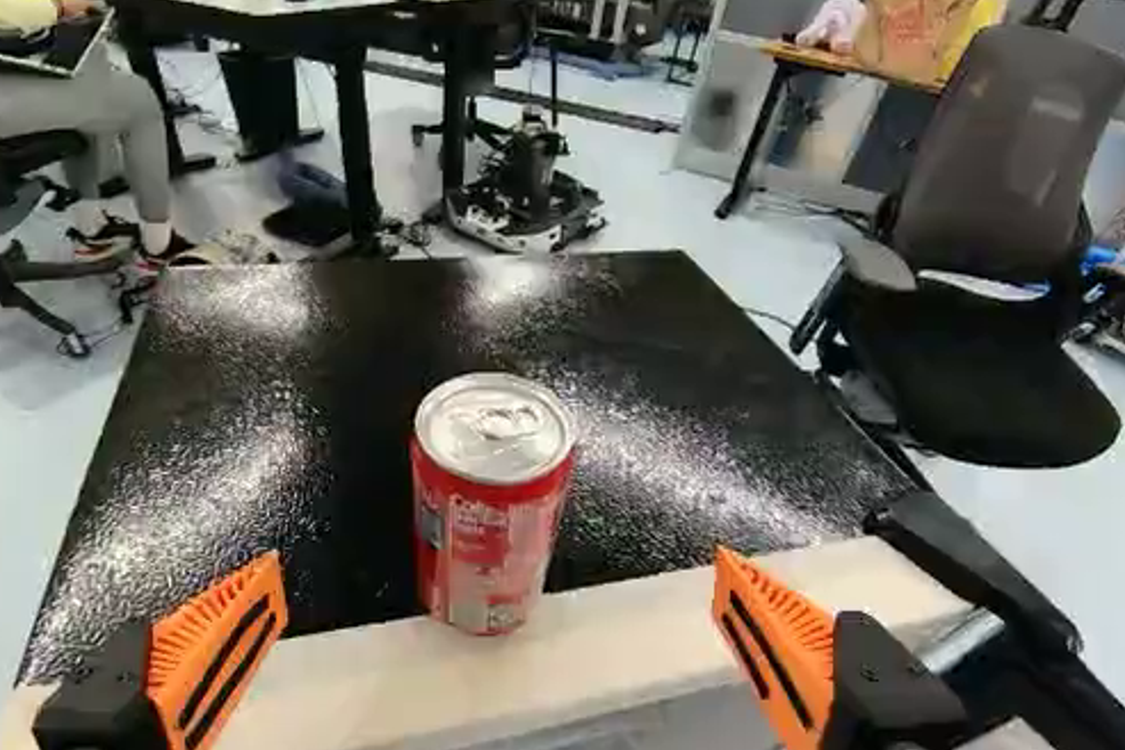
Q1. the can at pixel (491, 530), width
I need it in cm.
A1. roughly 5 cm

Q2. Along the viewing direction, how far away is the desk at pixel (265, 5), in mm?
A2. 1392 mm or so.

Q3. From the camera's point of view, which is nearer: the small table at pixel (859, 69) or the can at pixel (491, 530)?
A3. Should be the can.

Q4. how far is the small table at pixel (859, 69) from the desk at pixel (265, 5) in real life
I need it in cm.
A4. My estimate is 225 cm.

